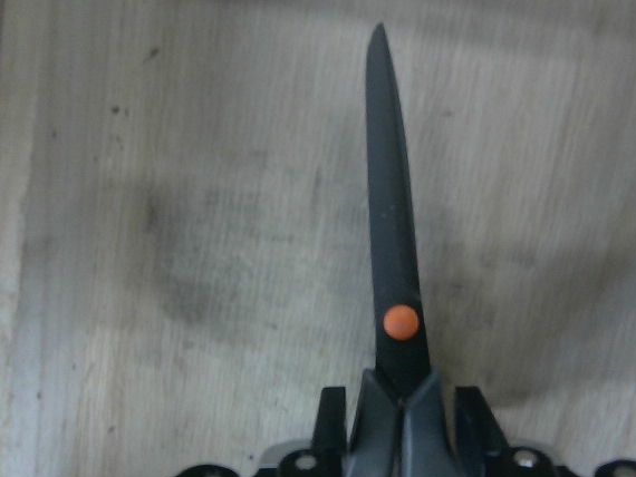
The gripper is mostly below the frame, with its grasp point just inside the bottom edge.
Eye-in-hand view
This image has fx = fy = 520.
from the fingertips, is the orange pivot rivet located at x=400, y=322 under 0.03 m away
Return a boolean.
false
